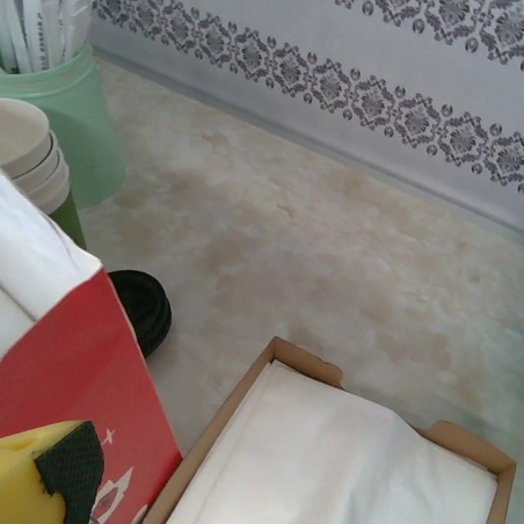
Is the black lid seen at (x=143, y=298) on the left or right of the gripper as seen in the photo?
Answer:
left
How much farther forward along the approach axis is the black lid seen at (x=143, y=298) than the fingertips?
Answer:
approximately 29.4 cm
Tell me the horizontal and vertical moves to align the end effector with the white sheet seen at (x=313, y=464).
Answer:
0.5 cm left, 19.9 cm down
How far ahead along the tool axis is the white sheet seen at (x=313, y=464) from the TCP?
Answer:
approximately 17.0 cm
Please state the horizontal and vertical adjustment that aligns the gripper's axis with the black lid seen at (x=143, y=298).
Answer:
16.0 cm left, 12.9 cm down
